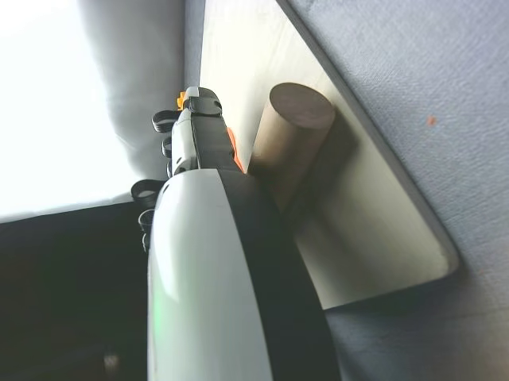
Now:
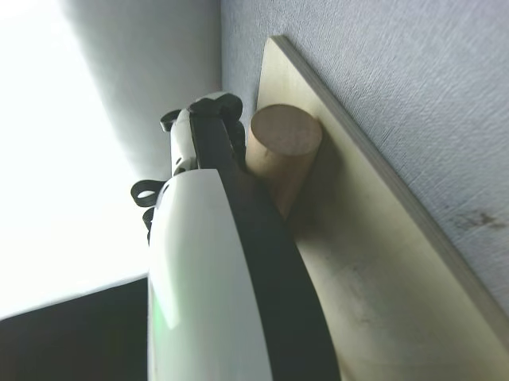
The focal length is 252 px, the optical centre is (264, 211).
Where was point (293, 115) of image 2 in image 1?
moved
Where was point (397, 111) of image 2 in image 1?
moved
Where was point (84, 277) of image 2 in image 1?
[39, 195]
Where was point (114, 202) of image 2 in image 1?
[76, 106]
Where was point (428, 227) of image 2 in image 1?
[294, 17]
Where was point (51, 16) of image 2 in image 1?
out of view
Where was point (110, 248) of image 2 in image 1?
[69, 162]
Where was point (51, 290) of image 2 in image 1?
[3, 206]
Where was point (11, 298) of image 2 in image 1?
out of view
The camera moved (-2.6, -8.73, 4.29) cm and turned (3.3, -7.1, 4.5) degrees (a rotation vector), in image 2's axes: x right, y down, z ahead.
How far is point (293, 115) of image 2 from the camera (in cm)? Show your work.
Same point in image 1: it moved, so can't triangulate
Depth by eye ≈ 9.1 cm
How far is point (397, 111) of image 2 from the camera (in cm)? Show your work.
Same point in image 1: it moved, so can't triangulate
Depth by eye ≈ 7.2 cm
